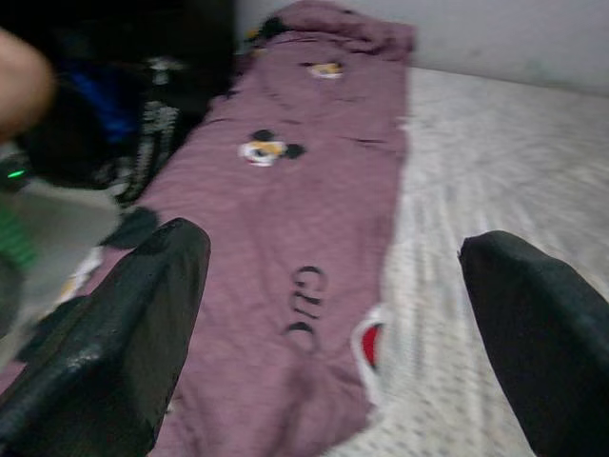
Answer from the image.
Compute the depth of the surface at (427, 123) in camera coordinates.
97.9 cm.
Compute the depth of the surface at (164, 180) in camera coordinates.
69.6 cm.
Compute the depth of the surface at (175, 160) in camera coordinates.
75.5 cm.
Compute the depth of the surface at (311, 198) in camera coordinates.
66.9 cm.
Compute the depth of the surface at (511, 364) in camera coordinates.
8.1 cm.
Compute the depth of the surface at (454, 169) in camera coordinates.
82.7 cm.
